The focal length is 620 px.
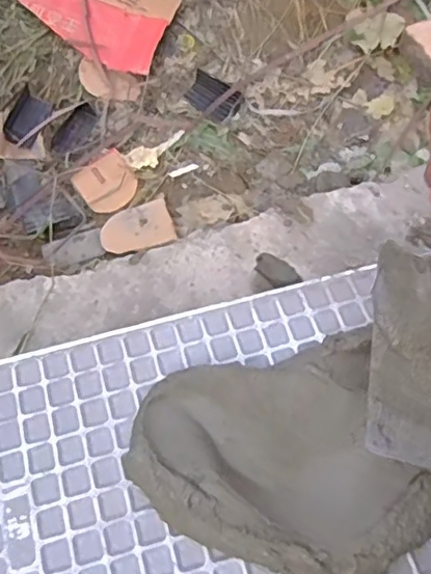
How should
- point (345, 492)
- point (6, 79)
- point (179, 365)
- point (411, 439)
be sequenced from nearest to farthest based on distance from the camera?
point (411, 439)
point (345, 492)
point (179, 365)
point (6, 79)

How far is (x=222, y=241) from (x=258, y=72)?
1.068 ft

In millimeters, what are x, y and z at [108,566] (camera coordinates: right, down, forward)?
(-86, 220, 506)

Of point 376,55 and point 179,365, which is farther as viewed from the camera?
point 376,55

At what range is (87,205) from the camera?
2.880 ft

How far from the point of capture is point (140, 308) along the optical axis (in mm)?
756

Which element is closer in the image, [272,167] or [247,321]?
[247,321]

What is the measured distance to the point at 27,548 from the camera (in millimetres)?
508

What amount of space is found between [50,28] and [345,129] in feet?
1.600

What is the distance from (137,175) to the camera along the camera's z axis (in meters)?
0.878

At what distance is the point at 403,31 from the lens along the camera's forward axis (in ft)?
3.288

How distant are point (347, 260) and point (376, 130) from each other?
0.861ft

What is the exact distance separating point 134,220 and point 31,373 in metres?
0.327

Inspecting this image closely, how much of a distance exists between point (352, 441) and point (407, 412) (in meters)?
0.069

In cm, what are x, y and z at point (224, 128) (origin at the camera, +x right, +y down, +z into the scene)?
(1.4, -23.9, 92.0)

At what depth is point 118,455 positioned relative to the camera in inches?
21.37

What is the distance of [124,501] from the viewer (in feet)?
1.729

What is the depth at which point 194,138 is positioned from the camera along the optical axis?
0.913 meters

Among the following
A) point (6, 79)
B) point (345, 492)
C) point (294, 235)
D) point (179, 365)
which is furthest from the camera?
point (6, 79)

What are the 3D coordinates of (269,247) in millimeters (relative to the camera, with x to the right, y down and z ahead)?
(68, -52, 797)

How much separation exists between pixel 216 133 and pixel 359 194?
0.768 feet

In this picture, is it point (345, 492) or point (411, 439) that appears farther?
point (345, 492)

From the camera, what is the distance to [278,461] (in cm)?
53.9
